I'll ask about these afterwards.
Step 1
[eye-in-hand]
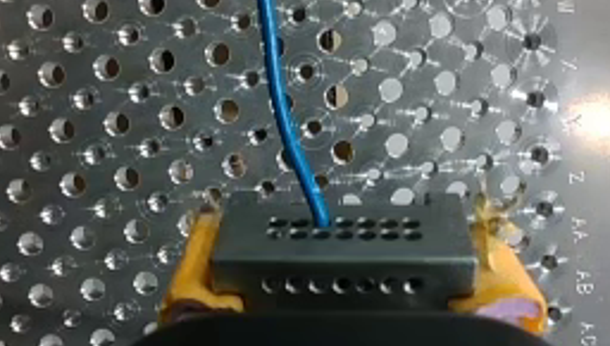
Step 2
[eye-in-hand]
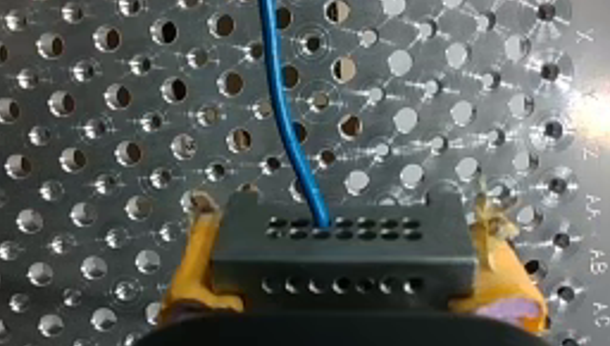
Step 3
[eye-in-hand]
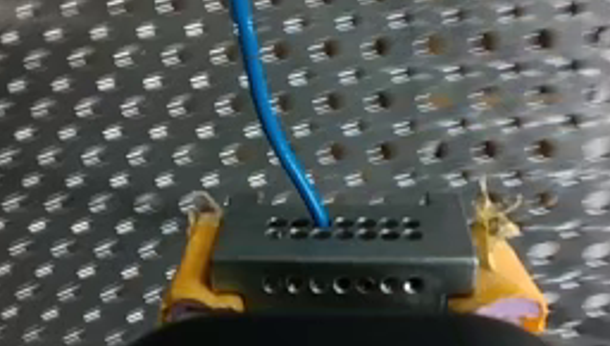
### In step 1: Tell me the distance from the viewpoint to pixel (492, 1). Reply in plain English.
Pixel (492, 1) has a depth from the camera of 26.5 centimeters.

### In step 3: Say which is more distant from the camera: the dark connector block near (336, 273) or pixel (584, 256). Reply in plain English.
Of the two, the dark connector block near (336, 273) and pixel (584, 256), the farther is pixel (584, 256).

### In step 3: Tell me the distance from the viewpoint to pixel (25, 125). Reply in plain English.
The depth of pixel (25, 125) is 31.8 centimeters.

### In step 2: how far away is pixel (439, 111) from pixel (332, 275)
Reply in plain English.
The estimated distance from pixel (439, 111) to pixel (332, 275) is 16.7 centimeters.

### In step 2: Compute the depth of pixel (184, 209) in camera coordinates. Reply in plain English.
Relative to the camera, pixel (184, 209) sits at a depth of 27.8 centimeters.

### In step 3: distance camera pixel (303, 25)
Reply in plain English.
Pixel (303, 25) is at a depth of 28.7 centimeters.

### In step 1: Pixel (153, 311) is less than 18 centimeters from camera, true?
No

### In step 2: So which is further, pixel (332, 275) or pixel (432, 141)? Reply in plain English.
Measured from the camera, the farther of pixel (332, 275) and pixel (432, 141) is pixel (432, 141).

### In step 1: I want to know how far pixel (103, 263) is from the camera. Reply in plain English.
From the lens, pixel (103, 263) is about 29.1 centimeters away.

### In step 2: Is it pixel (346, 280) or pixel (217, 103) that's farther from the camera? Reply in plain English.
Between pixel (346, 280) and pixel (217, 103), the object deeper in the scene is pixel (217, 103).

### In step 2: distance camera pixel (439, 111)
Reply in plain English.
Pixel (439, 111) sits 26.8 centimeters from the camera.

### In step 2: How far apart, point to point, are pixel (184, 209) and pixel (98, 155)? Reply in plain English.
Pixel (184, 209) and pixel (98, 155) sit about 3.7 centimeters from each other.

